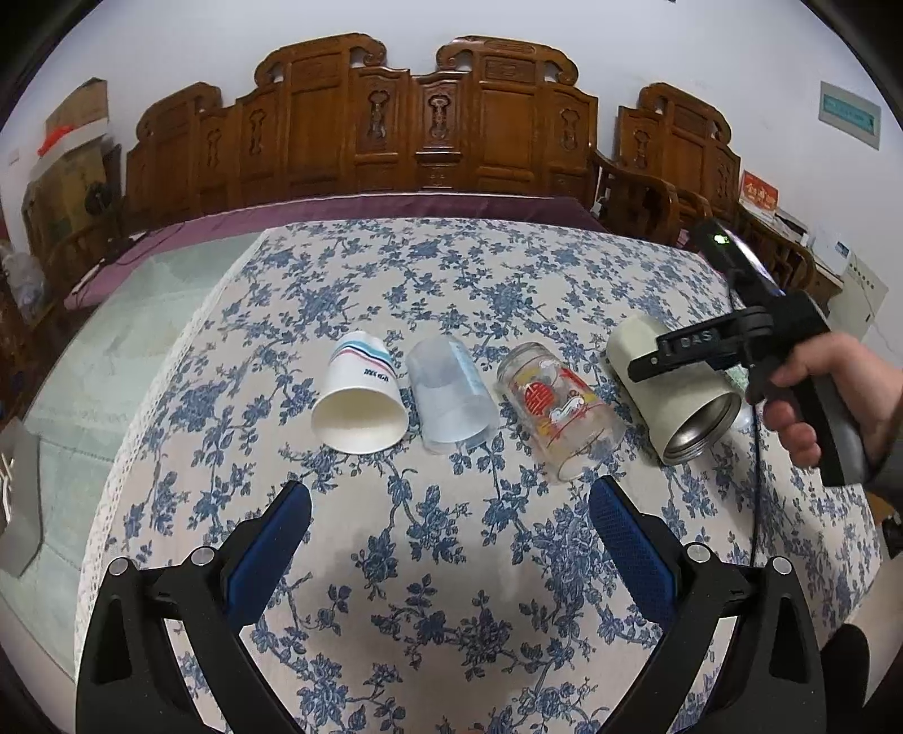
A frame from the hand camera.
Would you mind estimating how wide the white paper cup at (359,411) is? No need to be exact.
A grasp on the white paper cup at (359,411) requires a jaw opening of about 6 centimeters.
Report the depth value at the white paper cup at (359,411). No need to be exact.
In this image, the depth of the white paper cup at (359,411) is roughly 24 centimeters.
